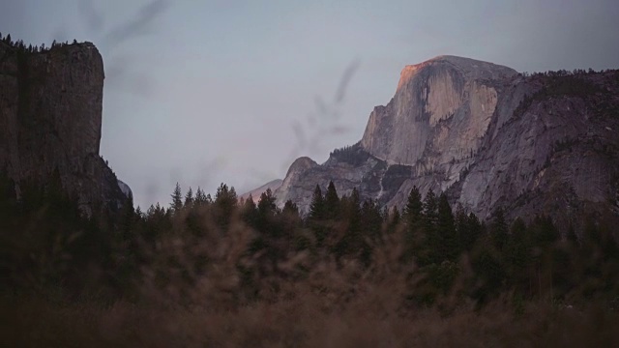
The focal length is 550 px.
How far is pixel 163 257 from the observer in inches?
248

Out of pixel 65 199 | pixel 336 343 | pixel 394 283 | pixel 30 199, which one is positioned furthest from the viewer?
pixel 65 199

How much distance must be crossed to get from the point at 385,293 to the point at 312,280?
84 cm

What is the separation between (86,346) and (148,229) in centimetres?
2149

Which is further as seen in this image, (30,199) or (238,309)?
(30,199)

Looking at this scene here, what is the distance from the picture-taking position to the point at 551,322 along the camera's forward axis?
622 cm

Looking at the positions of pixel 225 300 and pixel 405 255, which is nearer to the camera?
pixel 225 300

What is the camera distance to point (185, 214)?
7.64 m

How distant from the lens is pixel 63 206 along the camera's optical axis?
90.4ft

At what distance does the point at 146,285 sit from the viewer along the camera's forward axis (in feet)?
19.3

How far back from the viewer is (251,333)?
550cm

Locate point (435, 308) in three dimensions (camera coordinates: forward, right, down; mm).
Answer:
(6668, 1540, 1646)

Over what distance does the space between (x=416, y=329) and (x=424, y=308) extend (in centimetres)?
87

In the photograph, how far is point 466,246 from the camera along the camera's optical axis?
54.9 meters

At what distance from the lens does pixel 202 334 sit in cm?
531

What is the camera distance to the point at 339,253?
838 cm

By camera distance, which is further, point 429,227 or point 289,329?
point 429,227

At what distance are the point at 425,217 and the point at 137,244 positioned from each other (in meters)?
47.3

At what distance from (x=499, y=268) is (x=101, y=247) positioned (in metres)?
16.0

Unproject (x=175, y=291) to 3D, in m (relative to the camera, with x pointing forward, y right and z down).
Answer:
(5.79, -1.42, 1.24)

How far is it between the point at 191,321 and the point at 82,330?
102 centimetres

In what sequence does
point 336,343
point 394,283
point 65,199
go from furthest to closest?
point 65,199, point 394,283, point 336,343

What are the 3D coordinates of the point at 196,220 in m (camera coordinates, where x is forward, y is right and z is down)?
(6.71, -1.38, 0.58)
